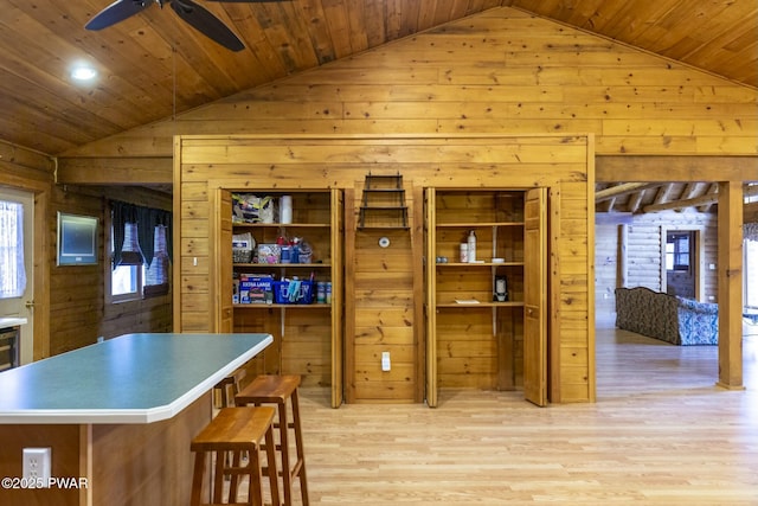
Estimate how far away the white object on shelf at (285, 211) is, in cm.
428.5
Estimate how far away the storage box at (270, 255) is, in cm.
424.6
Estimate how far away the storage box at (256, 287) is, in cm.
423.4
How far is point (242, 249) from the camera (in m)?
4.242
